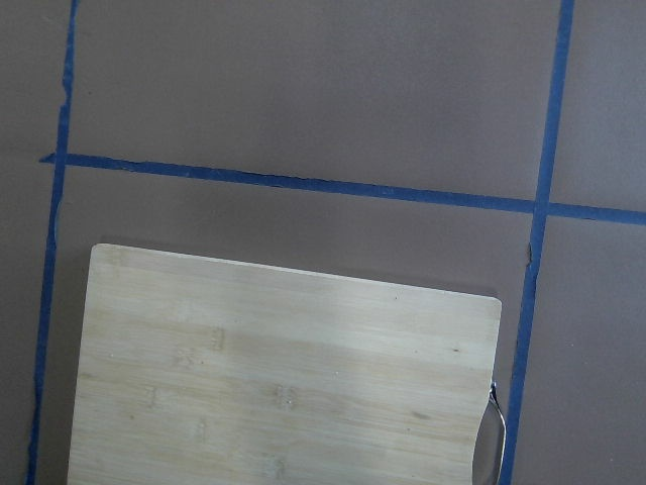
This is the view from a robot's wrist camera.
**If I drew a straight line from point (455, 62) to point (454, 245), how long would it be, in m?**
0.148

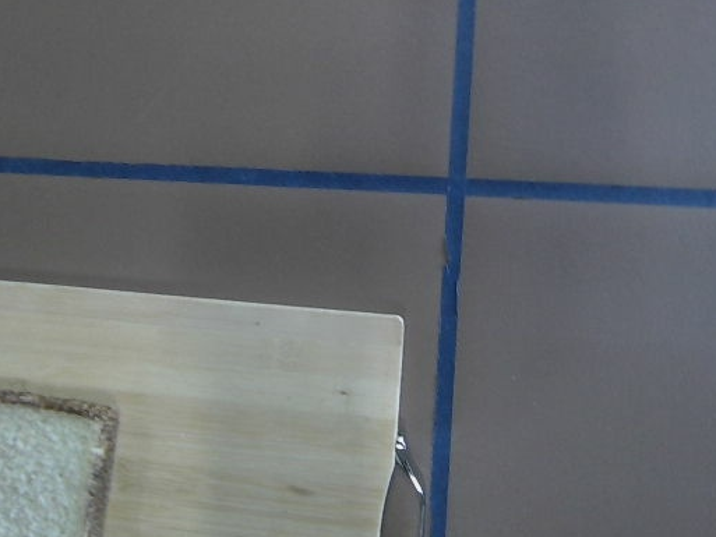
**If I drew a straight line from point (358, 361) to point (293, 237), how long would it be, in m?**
0.082

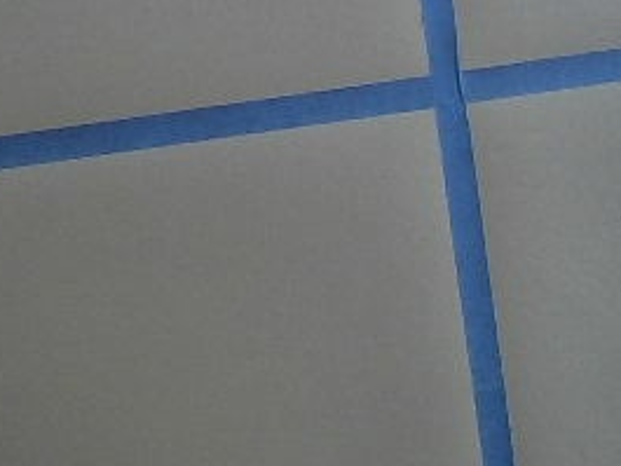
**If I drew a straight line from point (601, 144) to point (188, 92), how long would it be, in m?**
0.128

